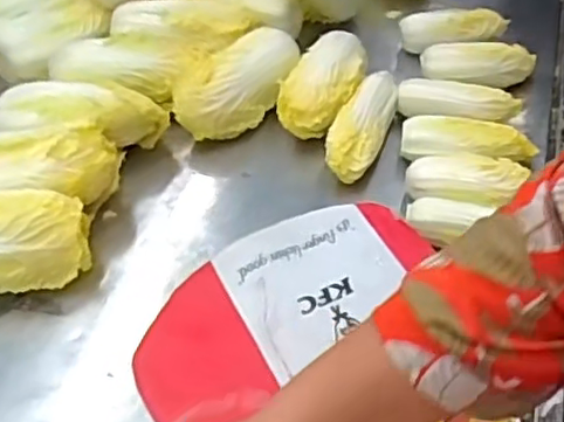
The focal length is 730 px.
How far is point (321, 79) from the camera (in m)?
0.694
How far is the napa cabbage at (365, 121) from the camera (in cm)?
69.1
